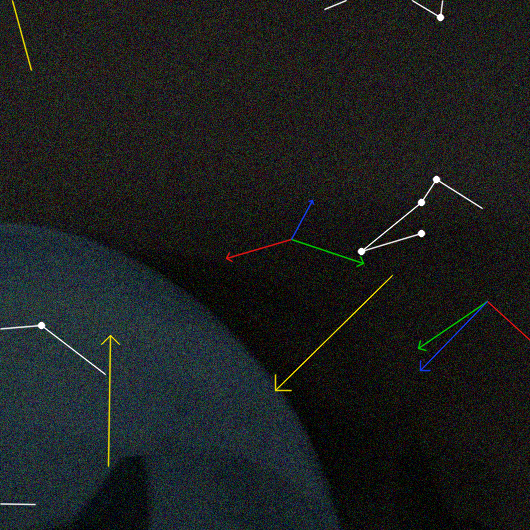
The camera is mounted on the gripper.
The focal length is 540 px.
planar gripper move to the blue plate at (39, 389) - 3.2 inches to the left, then 0.7 inches up
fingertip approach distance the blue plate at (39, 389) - 0.9 inches
